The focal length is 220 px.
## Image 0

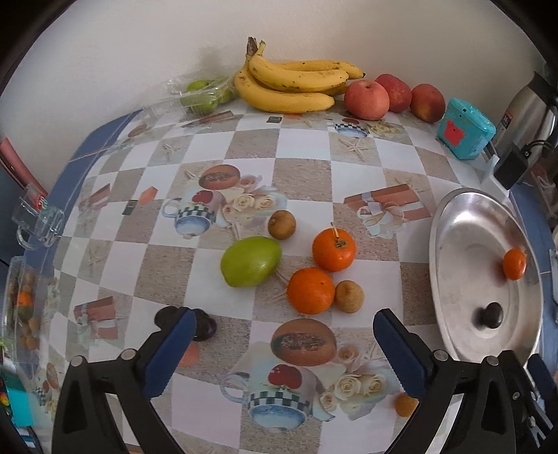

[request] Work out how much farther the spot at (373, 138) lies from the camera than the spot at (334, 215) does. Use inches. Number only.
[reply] 1.9
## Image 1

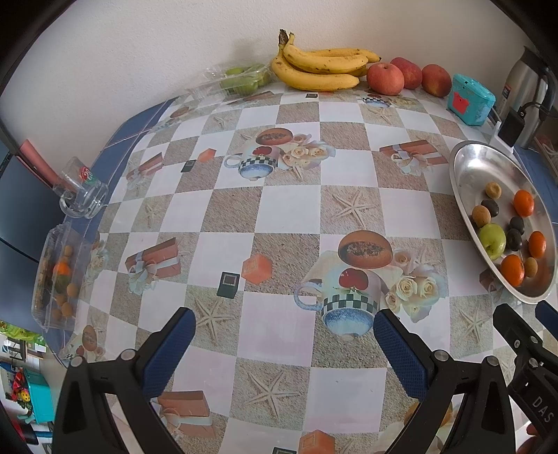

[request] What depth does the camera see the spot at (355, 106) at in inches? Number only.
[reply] 11.0
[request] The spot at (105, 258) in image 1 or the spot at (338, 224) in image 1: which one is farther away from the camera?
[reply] spot at (105, 258) in image 1
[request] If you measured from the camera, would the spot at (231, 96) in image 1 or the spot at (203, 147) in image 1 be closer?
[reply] spot at (203, 147) in image 1
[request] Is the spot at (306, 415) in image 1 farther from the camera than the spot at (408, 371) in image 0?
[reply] Yes.
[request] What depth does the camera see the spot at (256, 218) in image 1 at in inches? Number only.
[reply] 8.9
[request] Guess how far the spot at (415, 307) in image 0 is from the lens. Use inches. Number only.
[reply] 6.5
